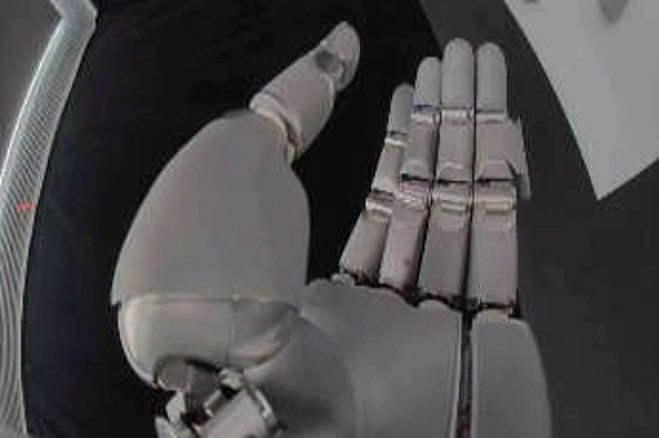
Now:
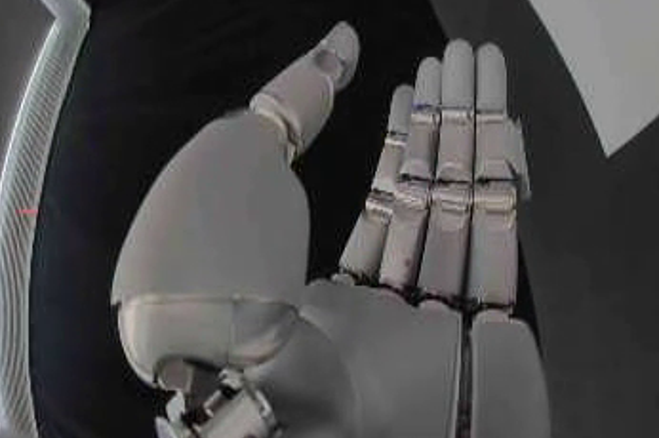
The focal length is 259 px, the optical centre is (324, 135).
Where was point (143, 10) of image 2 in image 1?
[149, 16]
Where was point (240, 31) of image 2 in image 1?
[244, 44]
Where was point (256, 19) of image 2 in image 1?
[260, 34]
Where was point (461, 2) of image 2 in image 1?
[462, 34]
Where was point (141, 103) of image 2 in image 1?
[144, 109]
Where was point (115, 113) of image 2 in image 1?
[117, 117]
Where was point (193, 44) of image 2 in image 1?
[197, 54]
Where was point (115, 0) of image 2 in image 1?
[121, 4]
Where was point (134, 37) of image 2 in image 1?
[139, 42]
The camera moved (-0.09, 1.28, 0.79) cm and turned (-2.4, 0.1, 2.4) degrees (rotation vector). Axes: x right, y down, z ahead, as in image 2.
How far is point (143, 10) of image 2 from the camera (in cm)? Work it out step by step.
In image 1: (149, 16)
Lens distortion: too large to triangulate
Depth ~ 122.8 cm
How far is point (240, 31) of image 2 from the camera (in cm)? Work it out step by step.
In image 1: (244, 44)
Lens distortion: too large to triangulate
Depth ~ 100.0 cm
